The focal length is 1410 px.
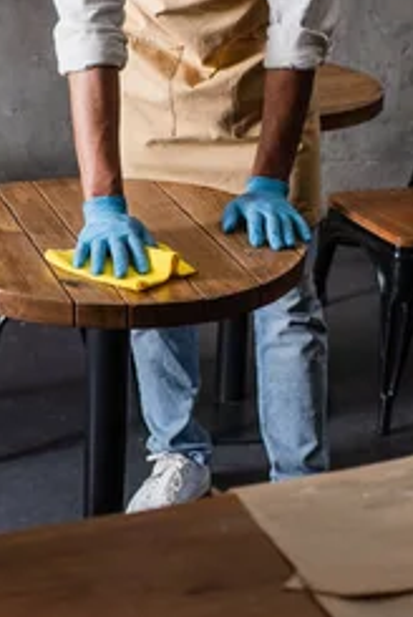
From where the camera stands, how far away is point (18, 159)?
14.0ft

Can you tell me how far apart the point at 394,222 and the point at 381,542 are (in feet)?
7.21

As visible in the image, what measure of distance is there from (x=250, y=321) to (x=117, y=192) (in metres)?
1.16

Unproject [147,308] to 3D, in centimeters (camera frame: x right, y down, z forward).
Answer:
(-9, 0, 210)

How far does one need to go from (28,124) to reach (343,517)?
3.09 metres

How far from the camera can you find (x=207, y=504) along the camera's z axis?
1323 mm

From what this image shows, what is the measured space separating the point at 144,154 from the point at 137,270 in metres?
0.68

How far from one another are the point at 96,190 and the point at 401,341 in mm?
1127

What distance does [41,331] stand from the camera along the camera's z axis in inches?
156

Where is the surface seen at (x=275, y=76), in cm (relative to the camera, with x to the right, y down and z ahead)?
(13, -43, 265)

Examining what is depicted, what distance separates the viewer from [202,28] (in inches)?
109

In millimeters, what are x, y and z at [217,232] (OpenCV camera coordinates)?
(19, -128, 2403)

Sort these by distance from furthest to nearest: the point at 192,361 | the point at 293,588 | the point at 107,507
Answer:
the point at 192,361
the point at 107,507
the point at 293,588

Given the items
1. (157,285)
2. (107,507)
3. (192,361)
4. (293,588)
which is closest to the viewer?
(293,588)

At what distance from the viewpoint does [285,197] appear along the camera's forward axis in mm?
2549

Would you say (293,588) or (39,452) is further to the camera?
(39,452)

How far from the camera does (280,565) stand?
124 centimetres

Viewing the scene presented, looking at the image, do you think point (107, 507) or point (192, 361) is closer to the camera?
point (107, 507)

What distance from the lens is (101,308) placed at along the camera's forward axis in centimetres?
209

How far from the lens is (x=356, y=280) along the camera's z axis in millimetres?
4333

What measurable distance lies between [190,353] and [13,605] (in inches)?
72.6

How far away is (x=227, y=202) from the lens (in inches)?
99.7
